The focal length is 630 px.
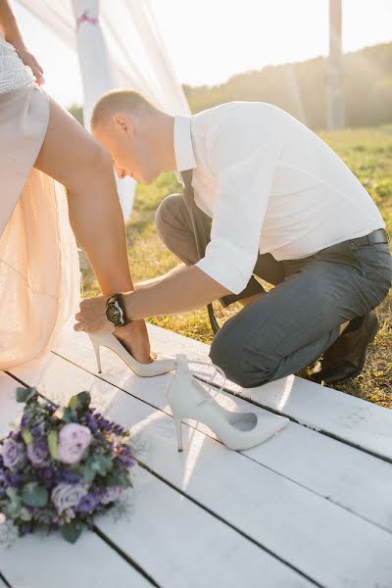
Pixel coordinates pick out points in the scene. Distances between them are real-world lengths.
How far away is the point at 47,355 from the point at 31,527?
3.31ft

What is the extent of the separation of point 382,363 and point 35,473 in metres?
1.26

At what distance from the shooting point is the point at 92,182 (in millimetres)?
1864

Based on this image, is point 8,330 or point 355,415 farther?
point 8,330

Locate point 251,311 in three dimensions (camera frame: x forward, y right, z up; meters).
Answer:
(1.76, 0.15, -0.05)

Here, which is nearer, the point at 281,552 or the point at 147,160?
the point at 281,552

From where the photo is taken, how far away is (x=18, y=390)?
137 centimetres

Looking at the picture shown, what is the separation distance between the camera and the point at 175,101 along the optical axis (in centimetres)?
425

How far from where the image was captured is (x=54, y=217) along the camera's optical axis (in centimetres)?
214

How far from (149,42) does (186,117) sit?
2.47 meters

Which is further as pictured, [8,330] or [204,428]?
[8,330]

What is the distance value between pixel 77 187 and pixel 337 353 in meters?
0.93

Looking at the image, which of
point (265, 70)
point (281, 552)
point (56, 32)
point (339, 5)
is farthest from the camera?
point (265, 70)

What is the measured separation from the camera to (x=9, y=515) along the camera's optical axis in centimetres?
126

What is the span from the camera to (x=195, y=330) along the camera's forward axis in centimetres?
255

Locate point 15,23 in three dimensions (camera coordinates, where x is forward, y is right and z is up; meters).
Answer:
(2.04, -0.58, 0.87)

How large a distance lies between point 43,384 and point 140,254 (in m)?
1.89

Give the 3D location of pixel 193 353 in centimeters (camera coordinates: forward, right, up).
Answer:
(217, -1, -20)

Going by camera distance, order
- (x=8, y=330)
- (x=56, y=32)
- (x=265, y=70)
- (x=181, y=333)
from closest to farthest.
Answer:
(x=8, y=330), (x=181, y=333), (x=56, y=32), (x=265, y=70)

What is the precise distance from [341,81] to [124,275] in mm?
9111

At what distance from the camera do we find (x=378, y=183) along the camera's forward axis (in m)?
5.14

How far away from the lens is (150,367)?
196cm

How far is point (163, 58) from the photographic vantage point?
4070 mm
